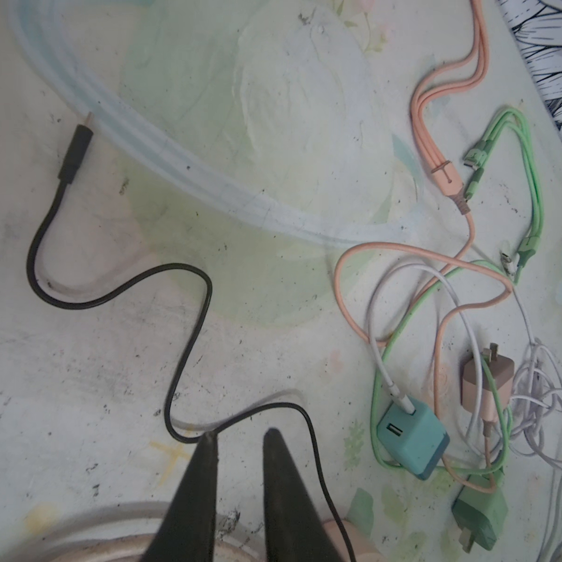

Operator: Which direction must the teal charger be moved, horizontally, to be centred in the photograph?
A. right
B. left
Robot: B.
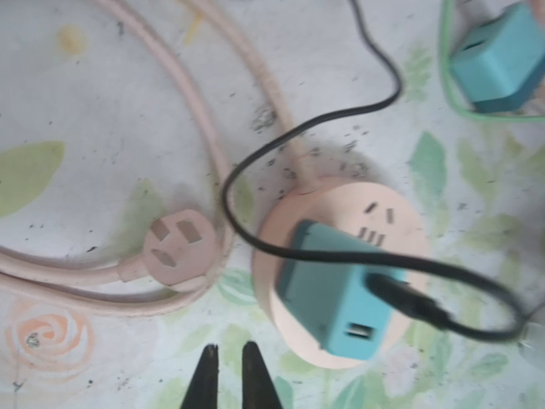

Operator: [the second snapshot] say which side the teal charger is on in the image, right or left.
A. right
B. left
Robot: A.
